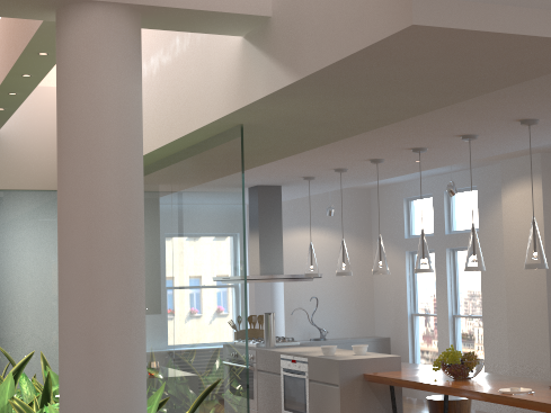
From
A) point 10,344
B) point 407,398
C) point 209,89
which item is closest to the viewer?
point 209,89

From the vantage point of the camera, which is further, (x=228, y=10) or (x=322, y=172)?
(x=322, y=172)

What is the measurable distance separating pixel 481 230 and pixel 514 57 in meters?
7.70

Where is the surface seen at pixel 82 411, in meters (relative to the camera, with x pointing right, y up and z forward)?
(-0.70, -0.75, 3.70)

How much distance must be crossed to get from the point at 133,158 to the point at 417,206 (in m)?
8.93

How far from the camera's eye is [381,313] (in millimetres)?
13170

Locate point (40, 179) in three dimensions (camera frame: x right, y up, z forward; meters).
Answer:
(-1.83, 0.21, 7.90)

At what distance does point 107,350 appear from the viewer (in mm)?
3709

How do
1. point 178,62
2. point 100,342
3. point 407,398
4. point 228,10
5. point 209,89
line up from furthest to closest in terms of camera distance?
point 407,398
point 178,62
point 209,89
point 228,10
point 100,342

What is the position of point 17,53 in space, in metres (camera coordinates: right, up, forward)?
(-1.35, 0.80, 5.31)

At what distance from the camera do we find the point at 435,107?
446 centimetres

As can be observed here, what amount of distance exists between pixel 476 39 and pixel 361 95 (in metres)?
0.98

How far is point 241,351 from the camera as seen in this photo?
4783 millimetres

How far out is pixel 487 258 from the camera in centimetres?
1089

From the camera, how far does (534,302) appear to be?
9893 mm

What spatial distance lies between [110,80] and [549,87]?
267 centimetres

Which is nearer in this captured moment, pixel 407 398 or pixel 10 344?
pixel 10 344

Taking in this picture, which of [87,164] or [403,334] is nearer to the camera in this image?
[87,164]

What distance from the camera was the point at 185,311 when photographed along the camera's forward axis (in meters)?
5.63

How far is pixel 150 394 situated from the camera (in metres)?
6.31

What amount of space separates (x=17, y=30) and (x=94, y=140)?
5.98 feet

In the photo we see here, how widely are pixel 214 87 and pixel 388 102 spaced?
0.87 metres

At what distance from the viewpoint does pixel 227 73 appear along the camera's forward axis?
14.9 ft
